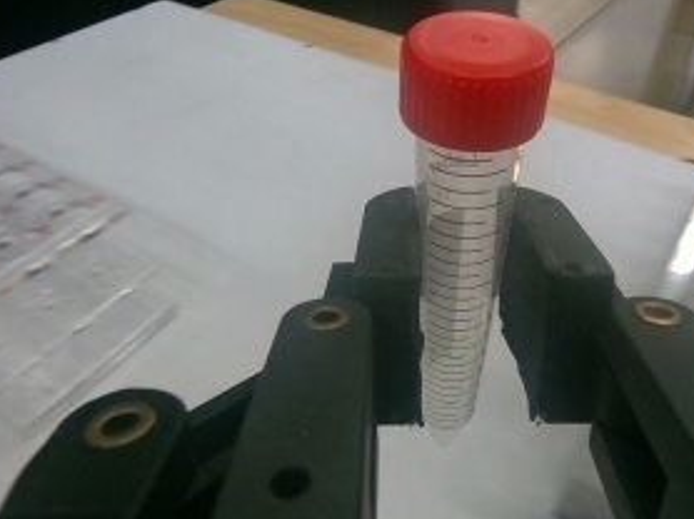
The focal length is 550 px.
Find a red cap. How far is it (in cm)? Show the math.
Pixel: (475, 56)
Opposite edges: (400, 82), (550, 82)
Size in the image = 550 - 400 = 150 px
Physical size ≈ 1.9 cm
Distance from the camera = focal length × physical size / size in the image = 550 × 1.9 / 150 = 7.0 cm
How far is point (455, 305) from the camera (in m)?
0.093
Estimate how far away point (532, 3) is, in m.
2.430
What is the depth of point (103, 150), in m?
0.374
